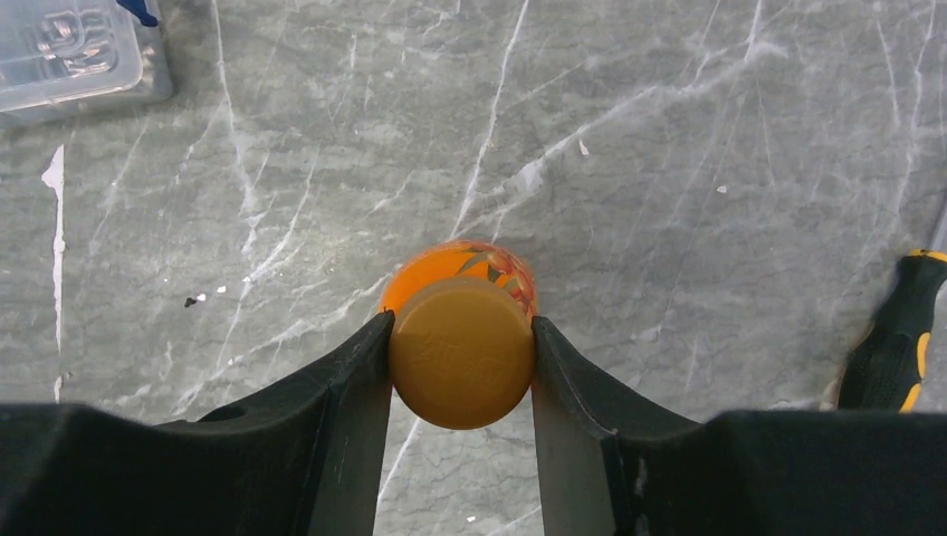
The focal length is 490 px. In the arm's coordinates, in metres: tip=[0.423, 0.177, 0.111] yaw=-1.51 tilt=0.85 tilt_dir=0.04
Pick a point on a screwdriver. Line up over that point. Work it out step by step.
Screwdriver: at (882, 376)
Spot straight below the gripper: (463, 326)
Offset right in the image ≈ 0.206 m
Offset up in the image ≈ -0.038 m
Image right, in the arm's axes = (cos(yaw), sin(yaw)) = (cos(-1.51), sin(-1.51)) = (0.061, -0.998)
Image up, in the arm's axes = (-sin(yaw), cos(yaw)) = (0.998, 0.061)
Move = offset right × image right + offset up × image up = 0.206 × (0.061, -0.998) + (-0.038) × (0.998, 0.061) = (-0.025, -0.208) m
Goal = tip + move = (0.423, 0.177) + (-0.025, -0.208) = (0.398, -0.031) m
Length of the move = √((-0.025)² + (-0.208)²) = 0.209 m
Already lined up (within 0.02 m)? 0.209 ≥ 0.02, so no
